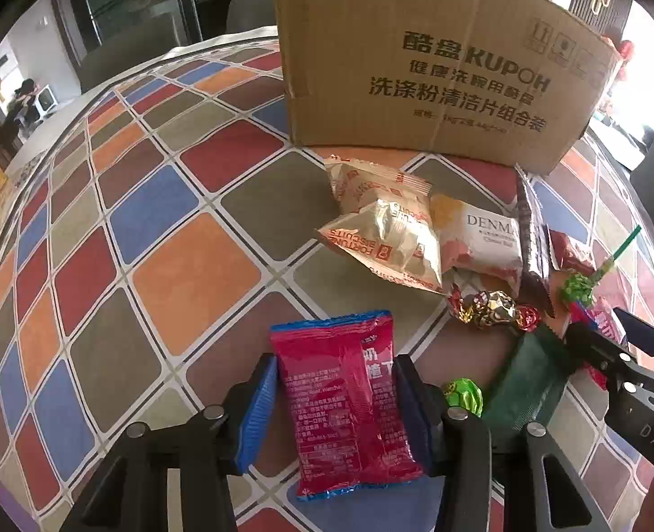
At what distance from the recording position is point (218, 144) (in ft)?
0.655

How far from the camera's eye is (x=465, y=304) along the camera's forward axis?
12.0cm

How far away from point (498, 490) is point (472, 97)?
0.228 meters

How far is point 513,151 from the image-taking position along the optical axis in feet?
0.558

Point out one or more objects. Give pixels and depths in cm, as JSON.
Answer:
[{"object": "dark green packet", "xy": [527, 380], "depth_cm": 10.2}, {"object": "cardboard box", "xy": [433, 69], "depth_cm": 12.3}, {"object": "white Denmark packet", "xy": [483, 245], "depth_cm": 12.2}]

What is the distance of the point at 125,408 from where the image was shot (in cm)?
10.8

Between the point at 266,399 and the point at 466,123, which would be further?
the point at 466,123

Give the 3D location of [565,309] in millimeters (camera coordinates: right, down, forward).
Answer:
(155, 24, 129)

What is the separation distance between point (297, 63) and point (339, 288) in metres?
0.130

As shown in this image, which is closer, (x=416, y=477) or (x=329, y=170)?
(x=416, y=477)

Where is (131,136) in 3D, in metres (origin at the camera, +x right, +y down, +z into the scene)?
(-0.218, -0.150, 0.229)

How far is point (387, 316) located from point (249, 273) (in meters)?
0.075

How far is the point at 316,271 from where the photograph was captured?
0.144 meters

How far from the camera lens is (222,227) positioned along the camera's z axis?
15.9 cm

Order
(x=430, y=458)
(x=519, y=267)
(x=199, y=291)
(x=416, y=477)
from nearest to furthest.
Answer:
(x=430, y=458)
(x=416, y=477)
(x=519, y=267)
(x=199, y=291)

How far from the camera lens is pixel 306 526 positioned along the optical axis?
84mm

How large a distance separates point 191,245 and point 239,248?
0.033 metres

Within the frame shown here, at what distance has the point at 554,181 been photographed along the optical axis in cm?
18.7
